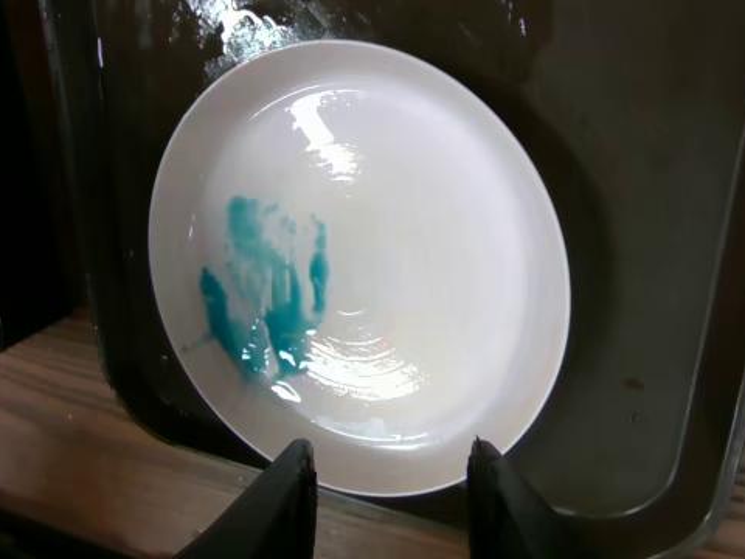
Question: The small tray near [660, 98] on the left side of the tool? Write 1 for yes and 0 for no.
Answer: 0

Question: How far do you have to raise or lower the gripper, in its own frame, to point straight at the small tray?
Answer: 5.7 cm up in the wrist view.

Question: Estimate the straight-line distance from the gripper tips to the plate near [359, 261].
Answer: approx 12.6 cm

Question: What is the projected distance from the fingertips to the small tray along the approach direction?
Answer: Roughly 9.8 cm.

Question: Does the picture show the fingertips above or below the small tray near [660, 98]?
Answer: In the picture, the fingertips are below the small tray near [660, 98].

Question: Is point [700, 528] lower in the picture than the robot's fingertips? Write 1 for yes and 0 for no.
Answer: 1.

